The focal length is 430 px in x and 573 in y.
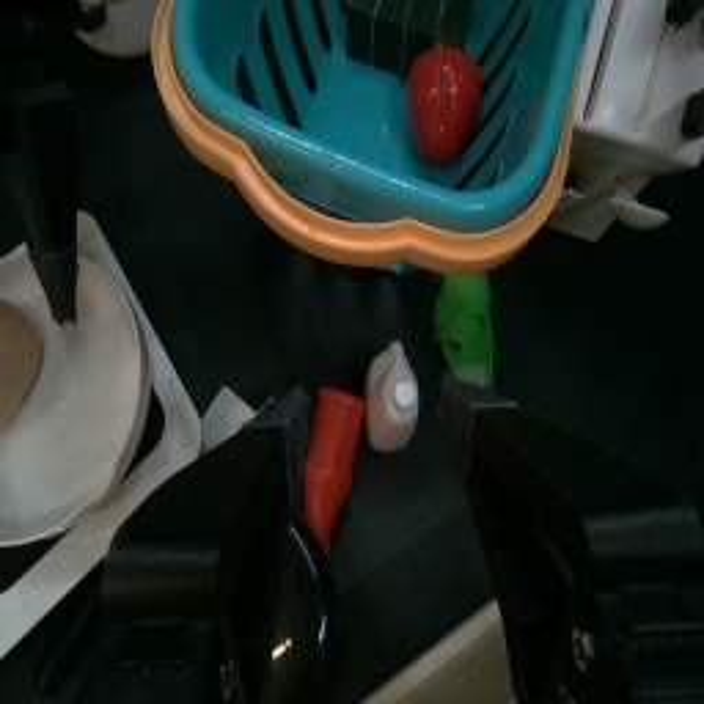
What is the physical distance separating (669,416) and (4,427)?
429 millimetres

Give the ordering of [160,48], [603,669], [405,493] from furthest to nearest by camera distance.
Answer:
[405,493] > [160,48] > [603,669]

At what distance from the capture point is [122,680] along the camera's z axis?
6.5cm

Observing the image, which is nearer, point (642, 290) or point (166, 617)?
point (166, 617)

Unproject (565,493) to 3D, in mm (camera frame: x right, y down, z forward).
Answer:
(38, 19, 77)

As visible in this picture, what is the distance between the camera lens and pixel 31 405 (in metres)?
0.248

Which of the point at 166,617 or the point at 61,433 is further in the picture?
the point at 61,433

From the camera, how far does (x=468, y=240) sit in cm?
19.2

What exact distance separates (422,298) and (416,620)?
0.536 feet

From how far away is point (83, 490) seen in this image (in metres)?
0.238

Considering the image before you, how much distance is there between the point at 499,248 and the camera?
0.630 feet

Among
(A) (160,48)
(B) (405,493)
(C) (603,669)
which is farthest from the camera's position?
(B) (405,493)

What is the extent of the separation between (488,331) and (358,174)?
0.144m

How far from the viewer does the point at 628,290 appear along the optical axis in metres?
0.332

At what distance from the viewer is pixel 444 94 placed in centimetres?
29.9

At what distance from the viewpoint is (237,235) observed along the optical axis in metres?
0.322

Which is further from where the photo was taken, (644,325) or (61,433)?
(644,325)

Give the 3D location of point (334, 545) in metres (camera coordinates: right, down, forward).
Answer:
(-0.013, 0.094, 0.276)

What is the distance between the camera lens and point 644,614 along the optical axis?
0.068 m

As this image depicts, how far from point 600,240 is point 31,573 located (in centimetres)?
42.3

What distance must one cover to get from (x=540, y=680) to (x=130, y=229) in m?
0.329

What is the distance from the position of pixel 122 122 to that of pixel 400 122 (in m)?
0.222

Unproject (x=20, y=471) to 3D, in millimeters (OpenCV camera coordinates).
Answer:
(-186, 51, 238)
